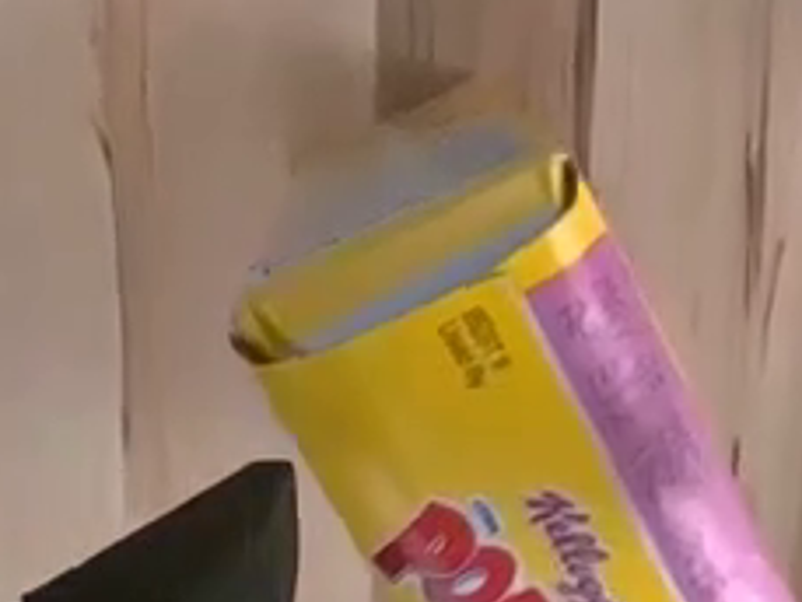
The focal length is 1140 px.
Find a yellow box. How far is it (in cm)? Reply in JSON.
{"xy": [446, 330], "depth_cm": 11.7}
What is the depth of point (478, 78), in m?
0.23
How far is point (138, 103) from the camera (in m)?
0.22
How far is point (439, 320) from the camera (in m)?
0.12
